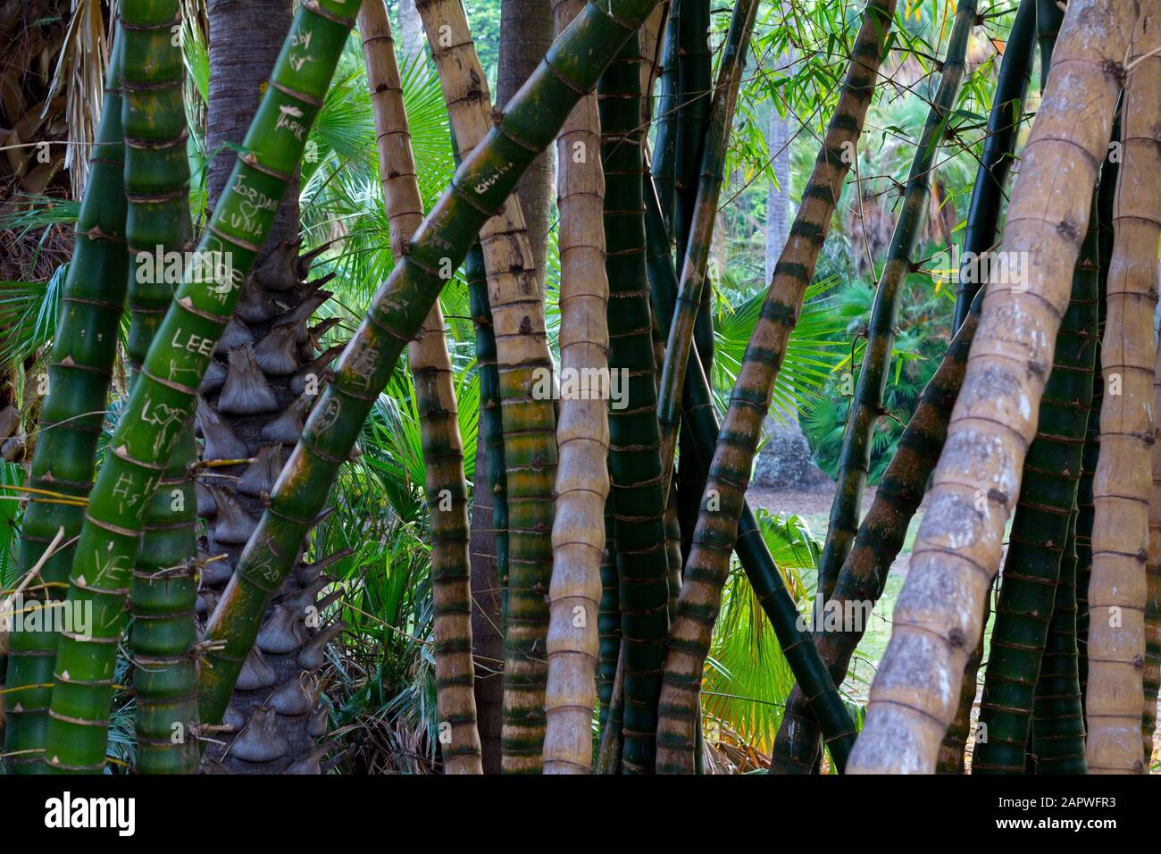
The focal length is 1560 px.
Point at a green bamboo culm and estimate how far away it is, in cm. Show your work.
Pixel: (638, 412)
Opposite edges: (626, 46), (649, 772)
Size in the image = √((649 − 626)² + (772 − 46)²) = 726 px
Real size ≈ 127.2 cm
Distance from the camera = focal length × real size / size in the image = 1560 × 127.2 / 726 = 273.3 cm
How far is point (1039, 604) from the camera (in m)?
2.584
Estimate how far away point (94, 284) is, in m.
2.482
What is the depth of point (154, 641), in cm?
238.0
